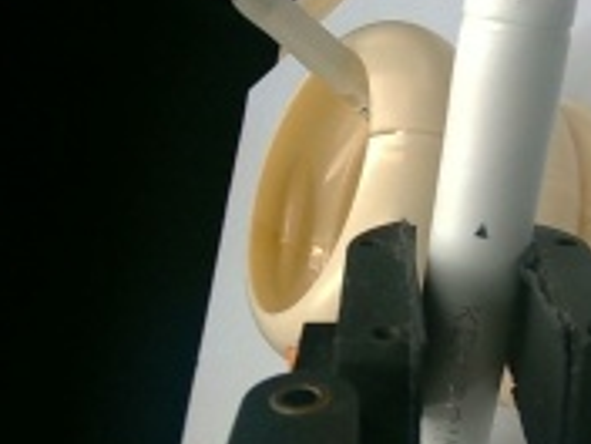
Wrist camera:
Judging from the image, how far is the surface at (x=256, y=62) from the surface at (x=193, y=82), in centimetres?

~13.6 centimetres.

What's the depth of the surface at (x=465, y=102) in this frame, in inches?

~3.5 inches.

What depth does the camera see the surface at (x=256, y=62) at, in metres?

~1.404 metres.

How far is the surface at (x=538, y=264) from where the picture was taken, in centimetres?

~9.1 centimetres.

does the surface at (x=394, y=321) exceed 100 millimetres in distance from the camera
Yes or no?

No.

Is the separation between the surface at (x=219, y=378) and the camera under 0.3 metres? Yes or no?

No.

